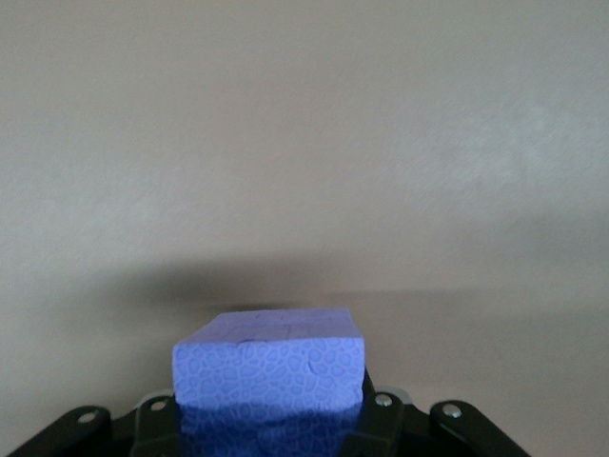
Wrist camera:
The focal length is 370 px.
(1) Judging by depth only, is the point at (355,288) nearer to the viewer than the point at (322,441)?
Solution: No.
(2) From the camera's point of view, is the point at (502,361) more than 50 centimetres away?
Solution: No.
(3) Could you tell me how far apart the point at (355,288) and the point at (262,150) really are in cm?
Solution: ~10.8 centimetres.
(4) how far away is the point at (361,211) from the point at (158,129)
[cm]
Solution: ~14.7 centimetres.
